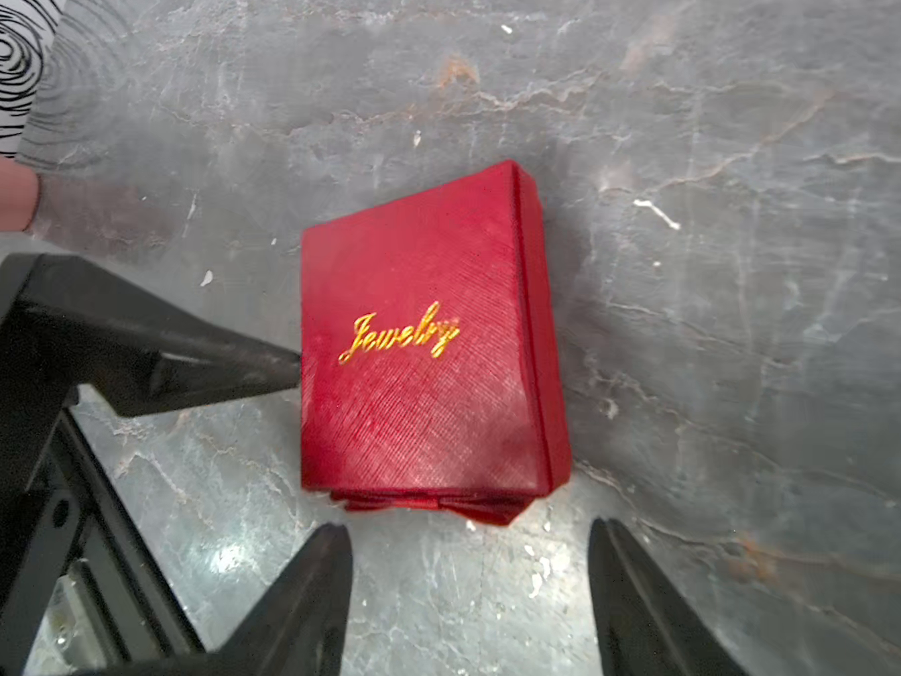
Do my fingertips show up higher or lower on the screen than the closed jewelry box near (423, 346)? Lower.
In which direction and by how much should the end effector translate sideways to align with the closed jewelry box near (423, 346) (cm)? Left by 1.4 centimeters.
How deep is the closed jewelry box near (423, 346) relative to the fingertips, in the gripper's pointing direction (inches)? Approx. 1.9 inches.
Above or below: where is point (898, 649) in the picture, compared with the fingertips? Below.
